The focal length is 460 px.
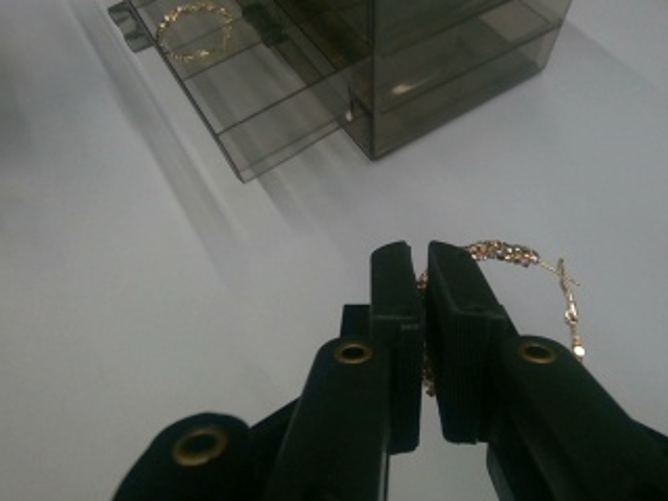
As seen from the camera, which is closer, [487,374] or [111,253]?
[487,374]

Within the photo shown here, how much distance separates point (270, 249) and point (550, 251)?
0.14 metres

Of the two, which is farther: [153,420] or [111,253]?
[111,253]

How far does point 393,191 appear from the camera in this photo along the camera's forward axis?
0.25 m

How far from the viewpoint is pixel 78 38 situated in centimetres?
32.3

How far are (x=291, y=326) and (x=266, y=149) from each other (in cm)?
8.4

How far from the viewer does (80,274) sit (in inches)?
9.35

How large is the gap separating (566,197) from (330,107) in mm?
136

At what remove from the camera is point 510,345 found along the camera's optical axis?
70mm

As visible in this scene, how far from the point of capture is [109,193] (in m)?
0.26

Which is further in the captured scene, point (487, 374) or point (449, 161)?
point (449, 161)

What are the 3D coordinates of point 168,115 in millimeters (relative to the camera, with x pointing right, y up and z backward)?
(-100, 82, -284)

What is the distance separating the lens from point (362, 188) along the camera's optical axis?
25.0cm

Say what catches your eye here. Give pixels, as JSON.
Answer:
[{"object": "gold bracelet", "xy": [510, 253]}]

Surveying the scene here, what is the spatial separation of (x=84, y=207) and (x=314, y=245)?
0.13 m

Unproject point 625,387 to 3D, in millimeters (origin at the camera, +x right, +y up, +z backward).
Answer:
(129, -61, -191)

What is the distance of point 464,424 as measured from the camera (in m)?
0.08

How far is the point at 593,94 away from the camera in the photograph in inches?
10.71
